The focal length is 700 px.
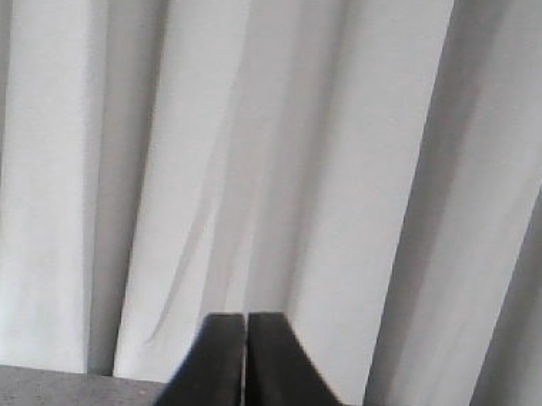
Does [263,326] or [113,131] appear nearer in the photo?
[263,326]

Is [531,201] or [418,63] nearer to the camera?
[418,63]

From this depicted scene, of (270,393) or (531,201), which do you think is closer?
(270,393)

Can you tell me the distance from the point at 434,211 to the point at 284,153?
16.7 cm

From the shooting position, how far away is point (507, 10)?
2.154ft

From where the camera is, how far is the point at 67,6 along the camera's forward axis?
597 millimetres

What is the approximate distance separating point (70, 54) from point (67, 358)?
0.323 meters

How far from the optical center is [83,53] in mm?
609

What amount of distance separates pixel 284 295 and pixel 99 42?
1.116ft

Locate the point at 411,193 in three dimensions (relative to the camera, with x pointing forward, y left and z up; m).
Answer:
(0.730, -0.145, 0.010)

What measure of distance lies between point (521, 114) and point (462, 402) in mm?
340

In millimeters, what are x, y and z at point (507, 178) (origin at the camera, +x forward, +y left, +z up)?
(700, -231, 24)

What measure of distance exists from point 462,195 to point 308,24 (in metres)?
0.231

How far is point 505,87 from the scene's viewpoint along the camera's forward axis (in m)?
0.677

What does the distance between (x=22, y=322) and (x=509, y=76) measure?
1.785 ft

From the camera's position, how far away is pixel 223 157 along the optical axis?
65.9cm

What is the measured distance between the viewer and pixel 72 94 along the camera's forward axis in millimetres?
625

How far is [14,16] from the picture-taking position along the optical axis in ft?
2.013

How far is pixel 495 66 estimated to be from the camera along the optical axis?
67.4 cm

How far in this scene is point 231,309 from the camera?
749 mm

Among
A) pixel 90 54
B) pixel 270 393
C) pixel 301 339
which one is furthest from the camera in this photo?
pixel 301 339

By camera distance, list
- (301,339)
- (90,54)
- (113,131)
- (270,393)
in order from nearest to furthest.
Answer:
(270,393), (90,54), (113,131), (301,339)

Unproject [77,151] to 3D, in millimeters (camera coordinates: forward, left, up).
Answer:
(644, 179, 48)
